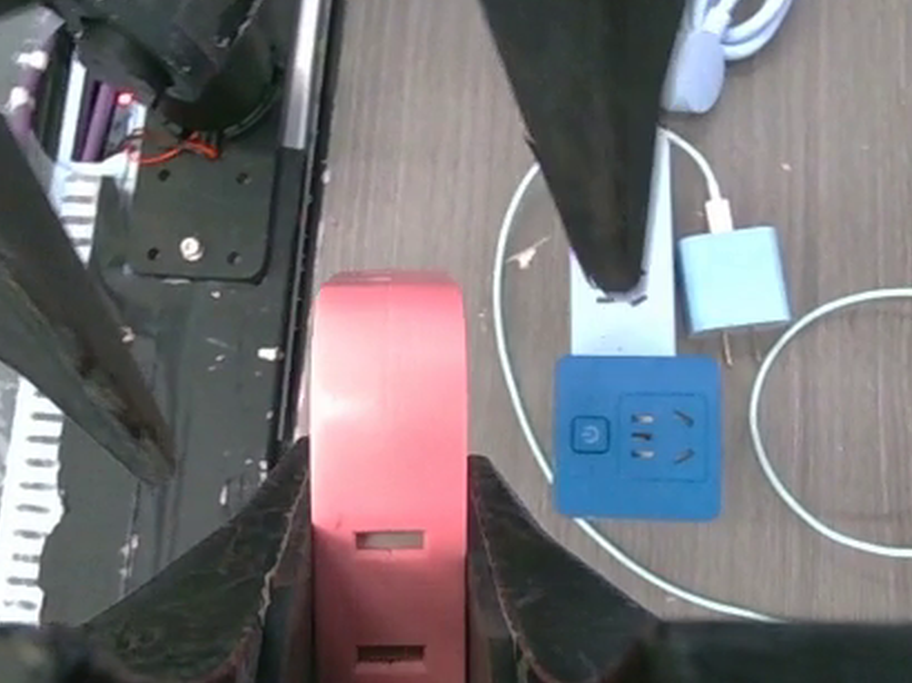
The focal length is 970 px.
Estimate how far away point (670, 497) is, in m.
0.342
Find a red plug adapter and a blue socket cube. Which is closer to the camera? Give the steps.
Red plug adapter: pixel (383, 488), depth ≈ 10.4 cm
Blue socket cube: pixel (639, 437), depth ≈ 34.7 cm
Depths: 10.4 < 34.7
Closer to the camera: red plug adapter
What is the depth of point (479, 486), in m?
0.123
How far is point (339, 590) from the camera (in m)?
0.105
